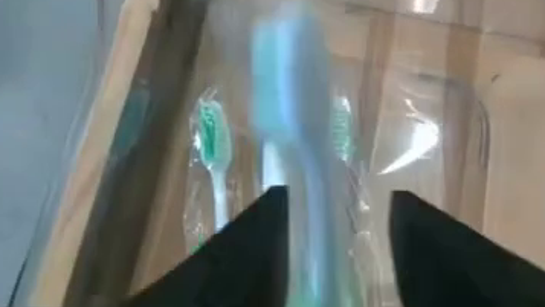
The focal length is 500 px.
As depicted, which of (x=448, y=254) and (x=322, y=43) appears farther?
(x=322, y=43)

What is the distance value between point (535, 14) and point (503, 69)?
0.04 metres

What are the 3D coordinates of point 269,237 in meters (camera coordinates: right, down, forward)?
(0.000, 0.014, 0.081)

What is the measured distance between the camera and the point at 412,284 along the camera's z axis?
90 mm

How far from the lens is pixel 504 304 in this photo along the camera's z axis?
60mm

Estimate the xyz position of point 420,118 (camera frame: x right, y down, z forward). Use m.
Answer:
(0.072, -0.017, 0.235)

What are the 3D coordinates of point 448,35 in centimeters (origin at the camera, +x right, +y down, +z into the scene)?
(8.9, -6.0, 24.4)

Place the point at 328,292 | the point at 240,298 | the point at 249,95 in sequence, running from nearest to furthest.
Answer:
the point at 240,298
the point at 328,292
the point at 249,95

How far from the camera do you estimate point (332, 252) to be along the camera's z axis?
8.46 inches

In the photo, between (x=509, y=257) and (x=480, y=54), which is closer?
(x=509, y=257)

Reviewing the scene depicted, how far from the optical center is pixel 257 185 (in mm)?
222

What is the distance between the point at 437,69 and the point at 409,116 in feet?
0.10

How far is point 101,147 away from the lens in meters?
0.22

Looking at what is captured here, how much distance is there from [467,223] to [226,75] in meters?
0.13

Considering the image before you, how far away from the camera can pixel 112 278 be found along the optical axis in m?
0.21

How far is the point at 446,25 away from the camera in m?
0.25

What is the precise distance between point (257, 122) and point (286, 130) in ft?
0.05

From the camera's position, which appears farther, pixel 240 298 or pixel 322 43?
pixel 322 43

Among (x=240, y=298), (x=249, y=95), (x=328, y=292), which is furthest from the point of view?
(x=249, y=95)

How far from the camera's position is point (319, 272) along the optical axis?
0.688 ft

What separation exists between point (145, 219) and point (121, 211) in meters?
0.01

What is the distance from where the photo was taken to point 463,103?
0.774 feet
